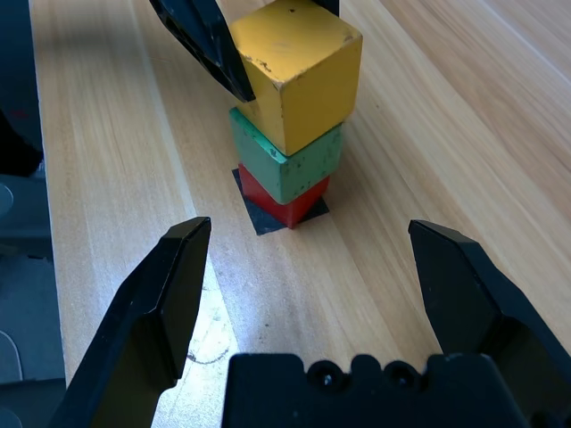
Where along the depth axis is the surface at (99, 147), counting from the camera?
The surface at (99, 147) sits about 10.0 inches away.
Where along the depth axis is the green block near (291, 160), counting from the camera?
The green block near (291, 160) sits about 6.2 inches away.
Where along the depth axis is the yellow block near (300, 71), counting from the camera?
The yellow block near (300, 71) sits about 4.9 inches away.
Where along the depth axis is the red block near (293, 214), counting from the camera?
The red block near (293, 214) sits about 8.1 inches away.
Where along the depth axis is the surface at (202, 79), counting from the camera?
The surface at (202, 79) sits about 11.2 inches away.
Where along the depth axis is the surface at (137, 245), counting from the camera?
The surface at (137, 245) sits about 8.5 inches away.
